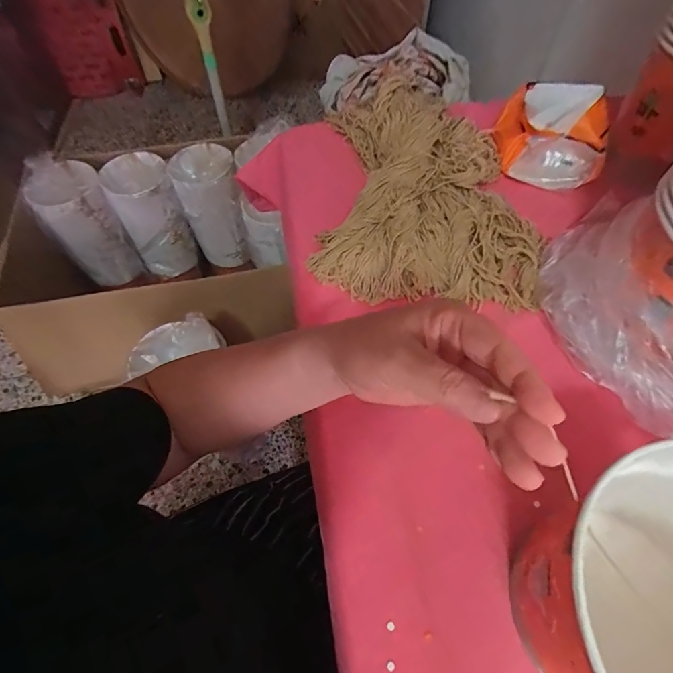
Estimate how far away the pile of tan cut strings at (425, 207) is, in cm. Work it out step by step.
Endpoints: (316, 238), (544, 238)
Real size ≈ 27.0 cm
Size in the image = 544 − 316 = 228 px
Focal length ≈ 400 px
Distance = focal length × real size / size in the image = 400 × 27.0 / 228 = 47.4 cm
